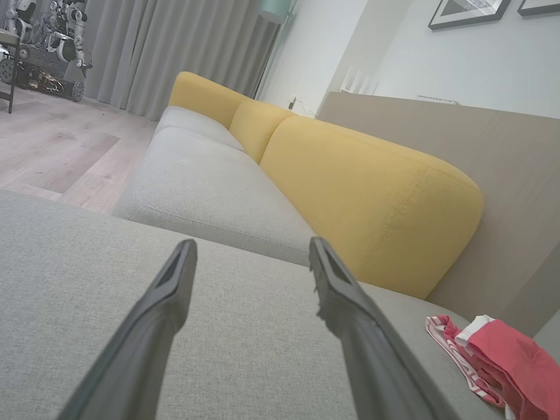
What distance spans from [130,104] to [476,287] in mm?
3736

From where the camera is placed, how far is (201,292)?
337 mm

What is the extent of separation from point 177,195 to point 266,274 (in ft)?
1.086

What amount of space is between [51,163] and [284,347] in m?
1.518

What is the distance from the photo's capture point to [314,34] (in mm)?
2429

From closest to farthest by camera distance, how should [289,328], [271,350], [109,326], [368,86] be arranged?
[109,326]
[271,350]
[289,328]
[368,86]

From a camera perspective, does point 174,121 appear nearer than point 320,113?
Yes

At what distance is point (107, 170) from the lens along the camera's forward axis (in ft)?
4.871

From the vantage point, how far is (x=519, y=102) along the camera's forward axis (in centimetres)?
113.9

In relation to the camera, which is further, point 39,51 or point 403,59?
point 39,51

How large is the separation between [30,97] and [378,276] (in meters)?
2.955

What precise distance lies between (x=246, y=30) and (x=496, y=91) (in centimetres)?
301.8

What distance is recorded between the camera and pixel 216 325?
299mm

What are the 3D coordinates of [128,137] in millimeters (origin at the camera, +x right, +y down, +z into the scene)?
(-1254, -602, 2269)

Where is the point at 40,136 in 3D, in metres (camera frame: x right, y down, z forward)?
(-1.382, -0.429, 1.504)

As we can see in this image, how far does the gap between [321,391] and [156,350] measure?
27.3 centimetres

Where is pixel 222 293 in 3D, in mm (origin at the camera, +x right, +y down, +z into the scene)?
(-73, 106, 352)

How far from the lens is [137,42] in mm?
3097

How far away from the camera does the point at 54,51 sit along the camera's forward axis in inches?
98.54

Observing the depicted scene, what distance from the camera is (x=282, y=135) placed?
1.530 meters

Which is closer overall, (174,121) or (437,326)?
(437,326)

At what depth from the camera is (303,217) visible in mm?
976

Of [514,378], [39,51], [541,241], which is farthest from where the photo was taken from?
[39,51]
